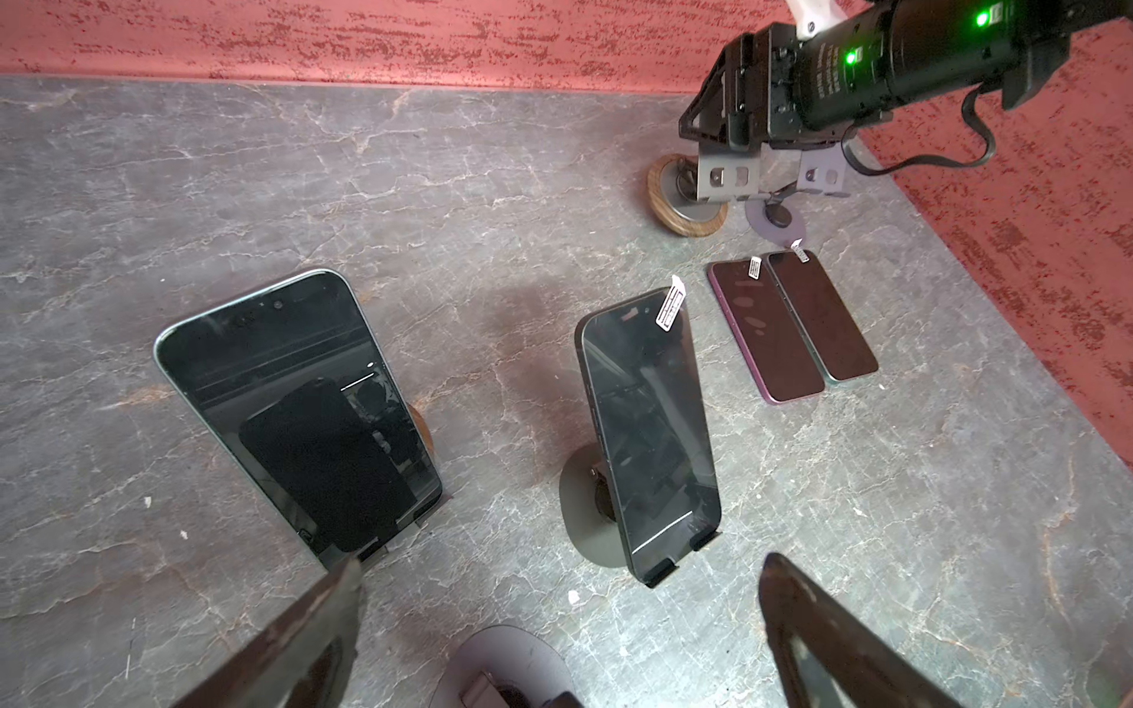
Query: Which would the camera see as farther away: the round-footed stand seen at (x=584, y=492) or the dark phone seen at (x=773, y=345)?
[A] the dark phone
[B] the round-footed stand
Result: [A] the dark phone
